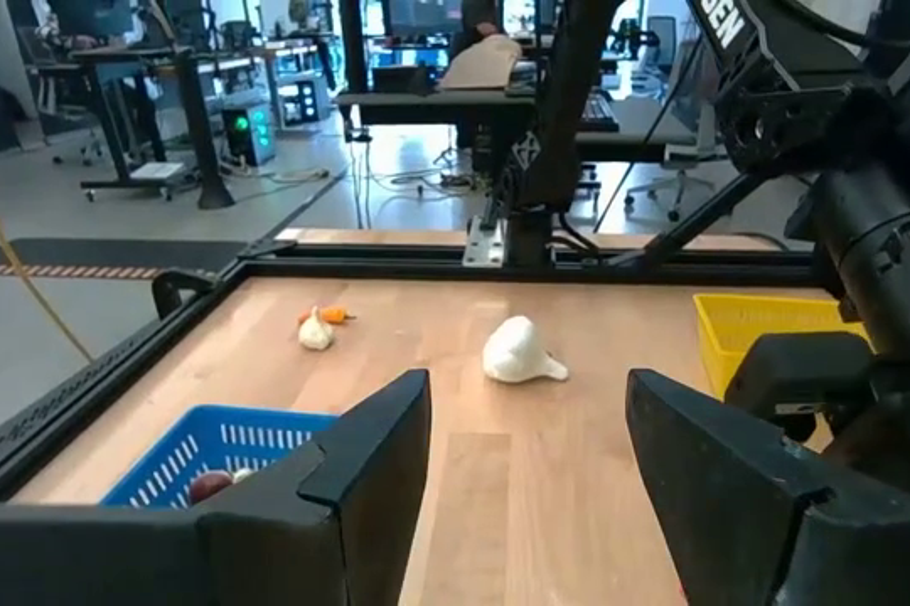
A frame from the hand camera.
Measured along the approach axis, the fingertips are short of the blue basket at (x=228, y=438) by 22.8 cm.
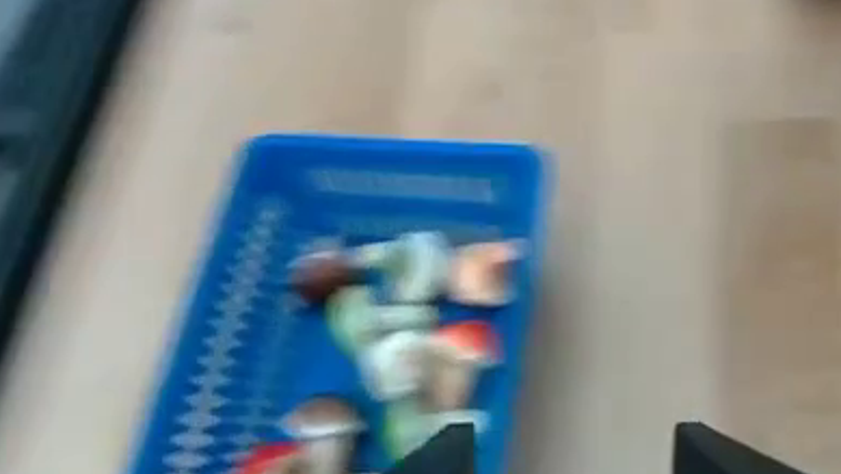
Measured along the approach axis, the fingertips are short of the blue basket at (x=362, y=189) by 17.2 cm.
